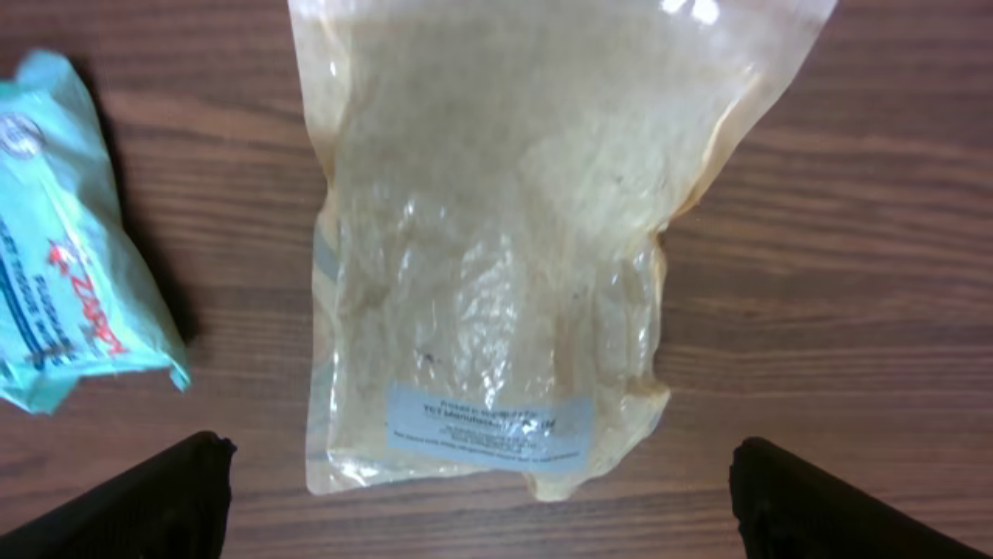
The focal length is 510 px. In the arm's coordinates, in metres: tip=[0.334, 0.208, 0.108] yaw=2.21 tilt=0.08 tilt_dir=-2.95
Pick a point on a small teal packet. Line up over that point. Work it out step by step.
Small teal packet: pixel (87, 326)
Going straight down, the gripper lands at: (483, 266)
Gap right in the image: about -0.138 m
Gap up in the image: about -0.011 m
Image right, in the arm's axes = (cos(yaw), sin(yaw)) = (cos(2.21), sin(2.21)) = (-0.597, 0.803)
Image up, in the arm's axes = (-sin(yaw), cos(yaw)) = (-0.803, -0.597)
Move = gap right * image right + gap up * image up = -0.138 * (-0.597, 0.803) + (-0.011) * (-0.803, -0.597) = (0.091, -0.104) m
Target = tip + move = (0.334, 0.208) + (0.091, -0.104) = (0.425, 0.104) m
Distance to move = sqrt(0.091^2 + (-0.104)^2) = 0.138 m
Lined up already (within 0.02 m)? 0.138 >= 0.02, so no
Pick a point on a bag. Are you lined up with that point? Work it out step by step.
Bag: pixel (529, 124)
Going straight down, the gripper lands at: (483, 266)
Gap right in the image: about 0.017 m
Gap up in the image: about 0.055 m
Image right, in the arm's axes = (cos(yaw), sin(yaw)) = (cos(2.21), sin(2.21)) = (-0.597, 0.803)
Image up, in the arm's axes = (-sin(yaw), cos(yaw)) = (-0.803, -0.597)
Move = gap right * image right + gap up * image up = 0.017 * (-0.597, 0.803) + 0.055 * (-0.803, -0.597) = (-0.054, -0.019) m
Target = tip + move = (0.334, 0.208) + (-0.054, -0.019) = (0.280, 0.189) m
Distance to move = sqrt((-0.054)^2 + (-0.019)^2) = 0.057 m
Lined up (within 0.02 m)? 0.057 >= 0.02, so no
